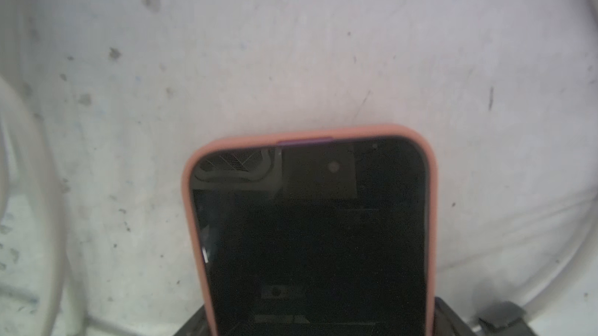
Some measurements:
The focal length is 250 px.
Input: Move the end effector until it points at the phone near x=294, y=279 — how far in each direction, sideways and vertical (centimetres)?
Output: left 0.6, then up 2.6
